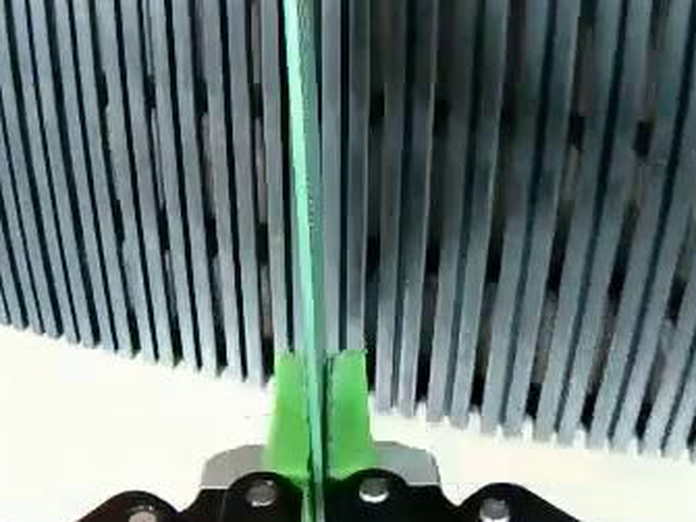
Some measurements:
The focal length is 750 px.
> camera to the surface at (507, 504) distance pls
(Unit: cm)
10.7 cm
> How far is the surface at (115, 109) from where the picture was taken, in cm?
20.4 cm
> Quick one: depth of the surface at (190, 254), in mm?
224 mm
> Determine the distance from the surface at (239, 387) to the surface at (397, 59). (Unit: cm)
12.3 cm
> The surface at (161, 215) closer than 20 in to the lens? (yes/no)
Yes
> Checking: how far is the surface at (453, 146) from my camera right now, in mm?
182 mm
